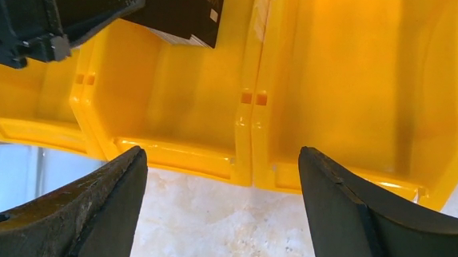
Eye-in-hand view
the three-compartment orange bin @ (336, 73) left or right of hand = Right
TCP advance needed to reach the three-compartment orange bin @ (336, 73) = 4.7 inches
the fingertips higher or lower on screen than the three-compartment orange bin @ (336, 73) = Lower
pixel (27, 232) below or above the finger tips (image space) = Below
